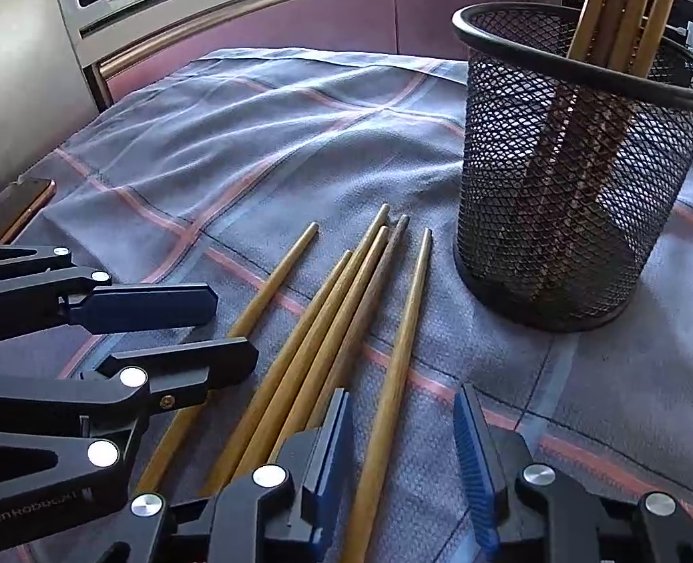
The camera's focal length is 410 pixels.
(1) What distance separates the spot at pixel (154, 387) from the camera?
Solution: 108 millimeters.
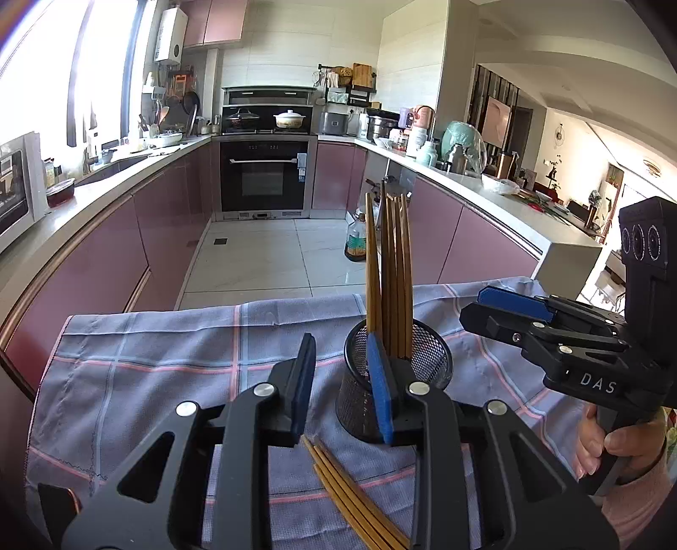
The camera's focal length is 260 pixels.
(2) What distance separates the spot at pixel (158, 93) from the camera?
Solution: 1333 millimeters.
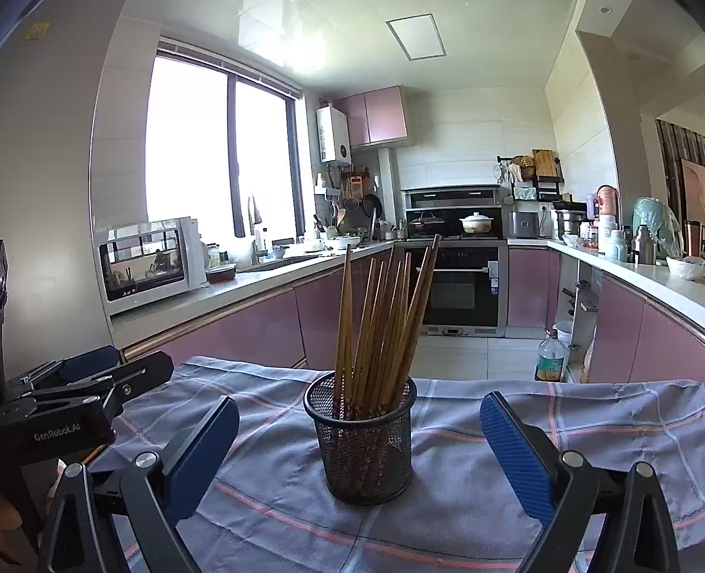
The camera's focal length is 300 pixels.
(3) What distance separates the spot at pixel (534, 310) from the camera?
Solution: 2019 millimeters.
